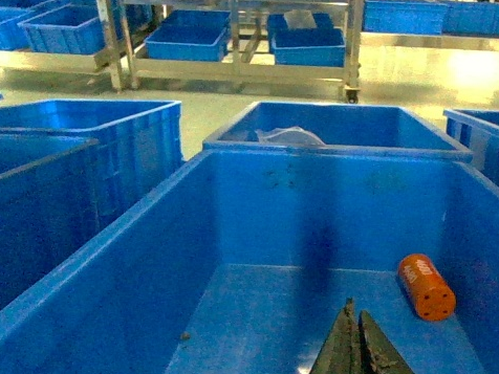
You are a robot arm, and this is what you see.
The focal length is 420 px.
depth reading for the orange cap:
45cm.
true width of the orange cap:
4cm.
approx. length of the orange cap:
9cm.
